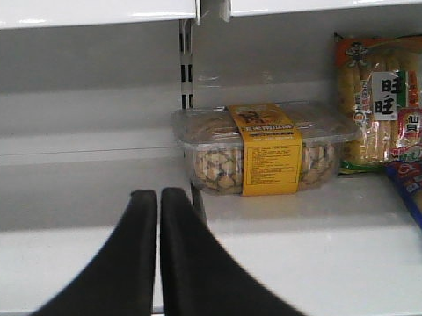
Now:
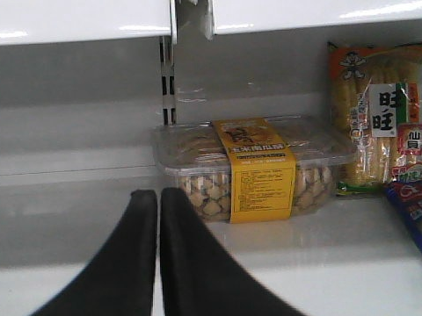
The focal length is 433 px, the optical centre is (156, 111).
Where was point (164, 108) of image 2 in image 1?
[183, 94]
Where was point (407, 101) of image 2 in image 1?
[407, 88]
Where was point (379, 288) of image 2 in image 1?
[374, 248]
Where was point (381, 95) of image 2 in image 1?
[383, 82]
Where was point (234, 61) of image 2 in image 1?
[247, 51]
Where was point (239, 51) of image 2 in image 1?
[252, 41]
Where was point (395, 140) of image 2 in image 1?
[395, 123]
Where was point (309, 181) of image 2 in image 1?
[315, 158]
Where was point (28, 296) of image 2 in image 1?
[65, 250]
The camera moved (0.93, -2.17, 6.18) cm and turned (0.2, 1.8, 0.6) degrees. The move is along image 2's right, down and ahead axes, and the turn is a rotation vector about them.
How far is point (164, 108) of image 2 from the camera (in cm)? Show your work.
Match in image 1: (183, 94)
Lens distortion: small
Corrected for the turn = (183, 94) rotated by (-0.2, -1.8, -0.6) degrees = (169, 95)
Parallax in y = 95 - 108 = -13 px
Pixels from centre = 95 - 111 = -16 px
Depth = (focal length * move down - pixels from centre * move ahead) / parallax = (433 * (-2.17) - (-16) * 6.18) / (-13) = (-939.61 - (-98.88)) / (-13) = -840.73 / (-13) = 64.7 cm
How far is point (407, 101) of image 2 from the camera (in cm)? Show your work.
Match in image 1: (407, 88)
Lens distortion: small
Corrected for the turn = (407, 88) rotated by (-0.2, -1.8, -0.6) degrees = (389, 87)
Parallax in x = 389 - 407 = -18 px
Pixels from centre = 389 - 156 = 233 px
Depth = (focal length * move right - pixels from centre * move ahead) / parallax = (433 * 0.93 - 233 * 6.18) / (-18) = (402.69 - 1439.94) / (-18) = -1037.25 / (-18) = 57.6 cm
